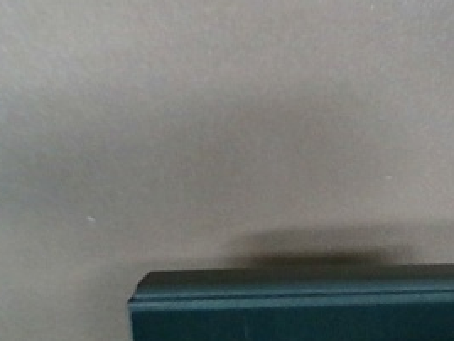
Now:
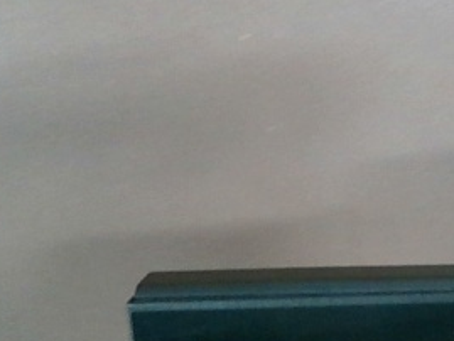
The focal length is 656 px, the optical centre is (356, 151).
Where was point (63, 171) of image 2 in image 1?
out of view
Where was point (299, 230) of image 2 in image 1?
out of view
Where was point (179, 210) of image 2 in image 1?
out of view
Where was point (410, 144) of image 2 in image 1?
out of view
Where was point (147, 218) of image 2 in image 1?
out of view
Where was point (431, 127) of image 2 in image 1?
out of view
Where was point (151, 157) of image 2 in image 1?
out of view
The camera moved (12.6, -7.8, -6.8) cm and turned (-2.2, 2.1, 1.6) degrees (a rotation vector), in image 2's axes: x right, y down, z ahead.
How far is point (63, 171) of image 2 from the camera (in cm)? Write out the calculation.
In image 1: out of view, so can't triangulate
Depth: about 22.1 cm
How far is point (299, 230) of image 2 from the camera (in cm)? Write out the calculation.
In image 1: out of view, so can't triangulate
Depth: about 23.4 cm
